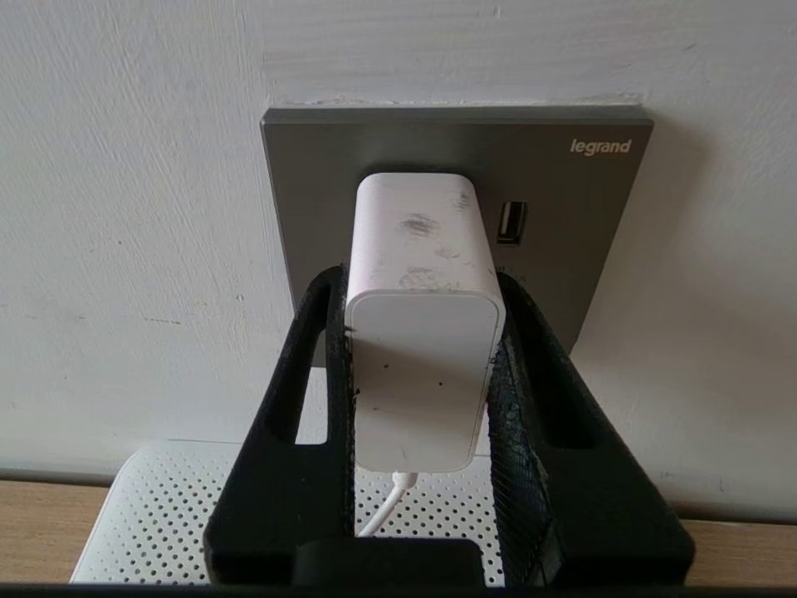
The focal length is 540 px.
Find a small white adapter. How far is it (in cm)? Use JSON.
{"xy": [423, 301], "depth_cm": 10.1}
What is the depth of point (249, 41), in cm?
12.1
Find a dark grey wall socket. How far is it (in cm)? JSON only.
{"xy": [545, 159], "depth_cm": 12.4}
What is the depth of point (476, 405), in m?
0.12
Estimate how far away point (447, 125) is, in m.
0.12
